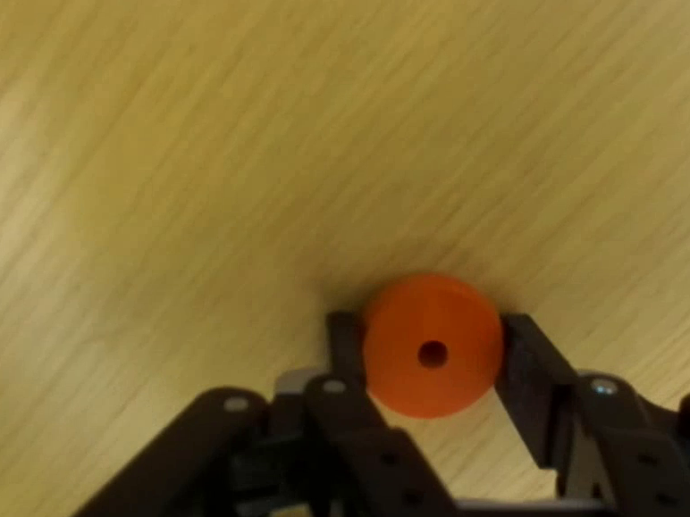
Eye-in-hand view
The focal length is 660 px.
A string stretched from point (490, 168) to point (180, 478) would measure 10.3 centimetres.
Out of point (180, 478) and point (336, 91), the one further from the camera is point (336, 91).
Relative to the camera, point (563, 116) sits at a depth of 15.8 centimetres.
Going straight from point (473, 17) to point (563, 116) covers 3.2 centimetres.
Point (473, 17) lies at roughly 14.9 centimetres from the camera.
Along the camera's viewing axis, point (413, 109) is 15.5 centimetres out.
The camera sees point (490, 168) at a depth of 16.0 centimetres.
